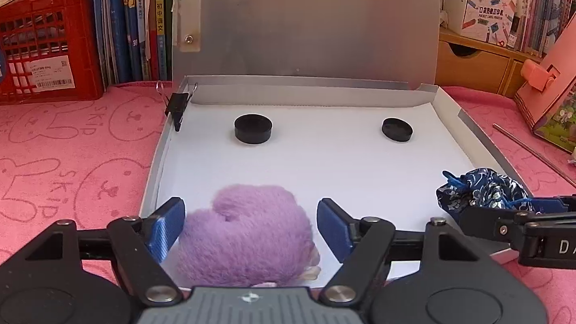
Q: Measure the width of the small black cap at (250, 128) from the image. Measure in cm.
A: Around 3.2 cm
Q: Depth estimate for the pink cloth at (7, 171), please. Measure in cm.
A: Around 21.1 cm
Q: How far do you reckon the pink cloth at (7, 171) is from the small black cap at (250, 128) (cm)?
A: Around 23.4 cm
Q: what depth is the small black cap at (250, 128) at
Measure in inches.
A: Around 10.5 in
